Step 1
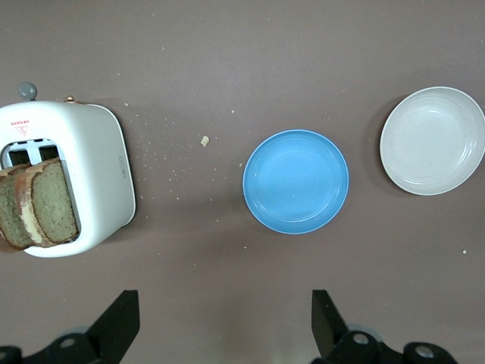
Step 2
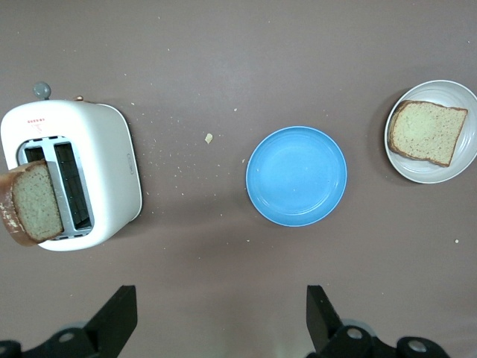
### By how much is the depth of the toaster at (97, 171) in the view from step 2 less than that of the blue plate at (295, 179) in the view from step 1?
14.9 centimetres

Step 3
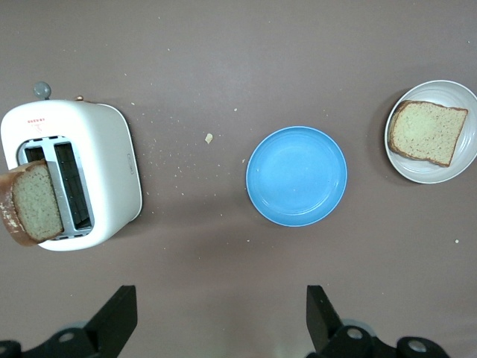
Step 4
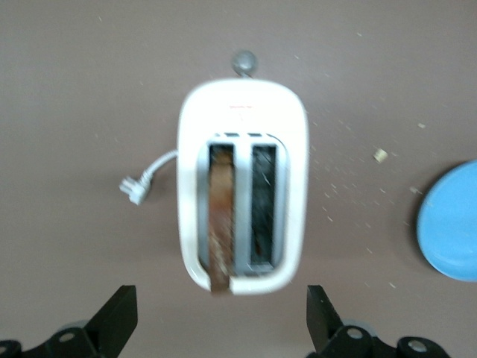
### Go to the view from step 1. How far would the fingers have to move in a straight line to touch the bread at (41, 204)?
30.9 centimetres

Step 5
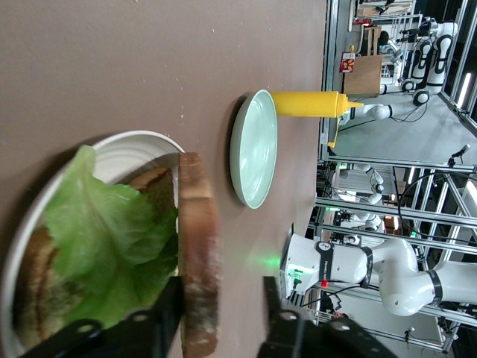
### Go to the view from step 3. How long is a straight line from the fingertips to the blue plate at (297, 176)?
43.9 centimetres

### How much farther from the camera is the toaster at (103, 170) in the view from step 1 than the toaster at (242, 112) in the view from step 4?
18.1 centimetres

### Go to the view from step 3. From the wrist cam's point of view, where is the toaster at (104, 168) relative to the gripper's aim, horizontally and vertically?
left by 19.3 centimetres / up by 6.0 centimetres

